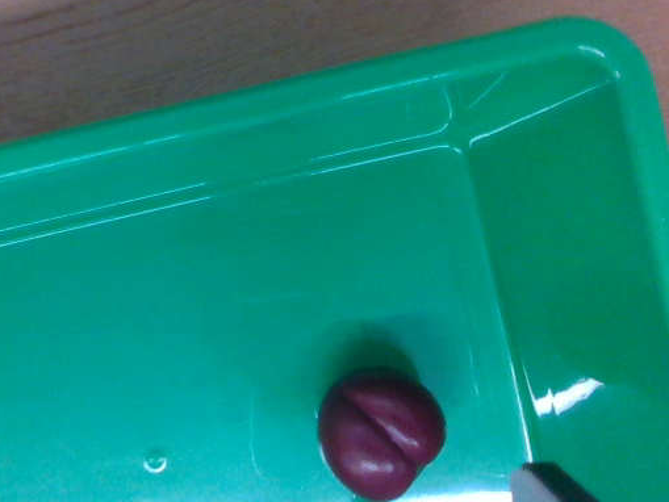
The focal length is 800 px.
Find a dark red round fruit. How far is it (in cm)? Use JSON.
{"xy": [381, 422], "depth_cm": 33.2}
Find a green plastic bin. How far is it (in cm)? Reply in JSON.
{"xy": [115, 310], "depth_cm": 37.6}
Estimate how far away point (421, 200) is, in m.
0.372
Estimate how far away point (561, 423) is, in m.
0.346
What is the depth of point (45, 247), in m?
0.374
